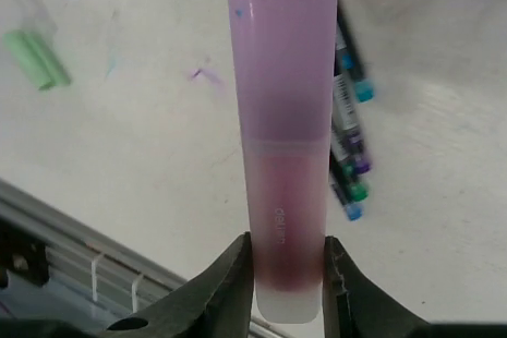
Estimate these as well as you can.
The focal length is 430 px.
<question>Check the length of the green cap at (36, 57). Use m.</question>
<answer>0.043</answer>
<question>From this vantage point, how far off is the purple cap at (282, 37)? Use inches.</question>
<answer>3.6</answer>
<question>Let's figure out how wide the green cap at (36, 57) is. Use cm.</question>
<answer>2.4</answer>
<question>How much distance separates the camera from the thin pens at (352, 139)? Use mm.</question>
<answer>239</answer>
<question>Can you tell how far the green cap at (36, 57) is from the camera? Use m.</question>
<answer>0.284</answer>
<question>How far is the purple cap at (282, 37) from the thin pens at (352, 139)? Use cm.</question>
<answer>15.1</answer>
